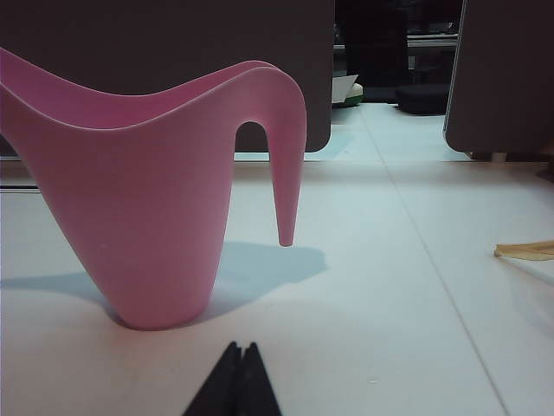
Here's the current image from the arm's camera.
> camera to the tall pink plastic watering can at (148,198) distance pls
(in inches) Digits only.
10.5
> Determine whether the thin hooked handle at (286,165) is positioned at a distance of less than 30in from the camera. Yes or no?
yes
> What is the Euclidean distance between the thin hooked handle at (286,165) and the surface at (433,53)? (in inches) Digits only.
132.5
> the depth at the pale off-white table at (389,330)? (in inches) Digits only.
13.3
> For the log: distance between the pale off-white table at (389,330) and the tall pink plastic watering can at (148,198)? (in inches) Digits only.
8.8
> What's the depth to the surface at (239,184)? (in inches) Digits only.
25.5
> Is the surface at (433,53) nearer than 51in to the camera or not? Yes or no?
no
